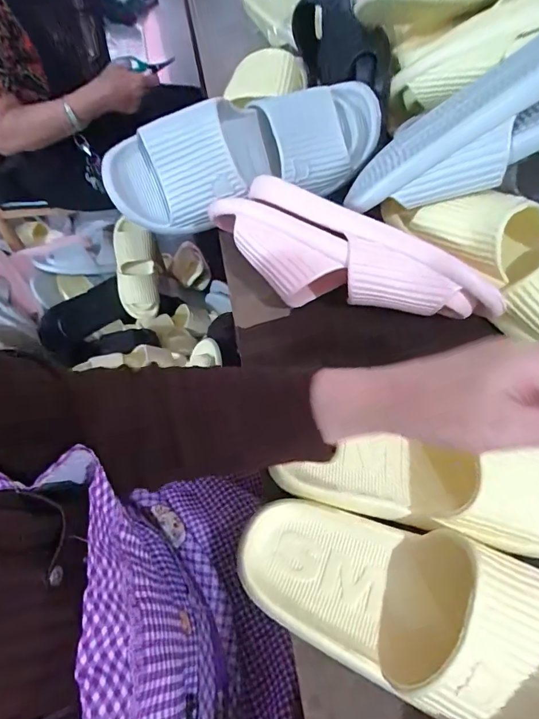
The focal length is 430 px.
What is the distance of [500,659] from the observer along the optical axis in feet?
0.84

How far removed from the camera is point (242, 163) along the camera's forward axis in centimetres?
51.6

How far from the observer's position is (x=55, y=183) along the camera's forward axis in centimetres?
99.9

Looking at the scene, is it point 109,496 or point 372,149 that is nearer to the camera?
point 109,496

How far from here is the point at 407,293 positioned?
37.8cm

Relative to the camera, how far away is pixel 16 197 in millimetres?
1063

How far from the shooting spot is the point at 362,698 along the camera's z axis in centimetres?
29.0

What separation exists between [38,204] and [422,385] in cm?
115.9

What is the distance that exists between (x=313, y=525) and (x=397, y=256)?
0.23m

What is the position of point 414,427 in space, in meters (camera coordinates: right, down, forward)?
(0.077, 0.036, 0.232)

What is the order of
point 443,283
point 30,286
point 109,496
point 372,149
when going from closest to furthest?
point 109,496, point 443,283, point 372,149, point 30,286

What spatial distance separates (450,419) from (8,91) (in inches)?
37.56

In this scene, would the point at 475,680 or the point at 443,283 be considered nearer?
the point at 475,680

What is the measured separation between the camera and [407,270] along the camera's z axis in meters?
0.37

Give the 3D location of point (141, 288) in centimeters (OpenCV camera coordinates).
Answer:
(-35.6, -19.9, 119.4)

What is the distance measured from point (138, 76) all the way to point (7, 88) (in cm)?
23.7

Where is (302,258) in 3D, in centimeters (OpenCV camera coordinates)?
(3.0, -9.3, 39.5)

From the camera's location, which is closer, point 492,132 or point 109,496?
point 109,496

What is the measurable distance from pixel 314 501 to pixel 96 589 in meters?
0.18

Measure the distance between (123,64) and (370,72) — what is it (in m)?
0.53

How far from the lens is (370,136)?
0.51m

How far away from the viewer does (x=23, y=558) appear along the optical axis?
0.21 meters

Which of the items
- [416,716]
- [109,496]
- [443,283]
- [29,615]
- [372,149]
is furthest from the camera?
[372,149]
